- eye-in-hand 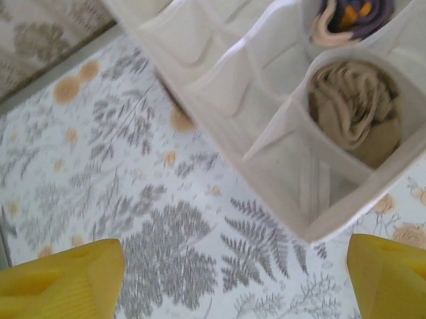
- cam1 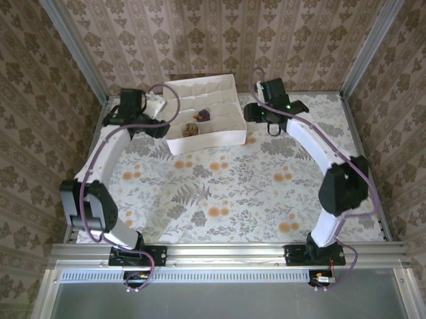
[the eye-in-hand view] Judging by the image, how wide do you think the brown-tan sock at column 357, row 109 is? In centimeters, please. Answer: approximately 8 centimeters
